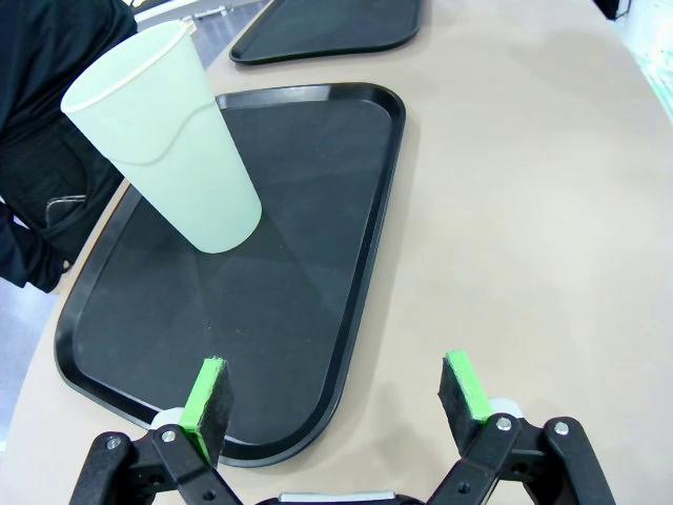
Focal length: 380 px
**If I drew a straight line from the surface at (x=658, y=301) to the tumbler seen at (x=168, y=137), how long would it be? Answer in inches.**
12.7 inches

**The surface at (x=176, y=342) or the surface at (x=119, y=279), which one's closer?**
The surface at (x=176, y=342)

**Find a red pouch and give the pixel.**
Not visible

